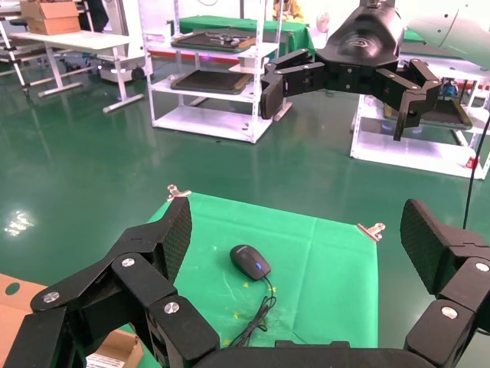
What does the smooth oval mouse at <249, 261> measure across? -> Looks like 5cm.
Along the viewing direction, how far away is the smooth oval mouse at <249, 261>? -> Roughly 70cm from the viewpoint.
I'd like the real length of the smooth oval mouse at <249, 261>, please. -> It's 9cm long.
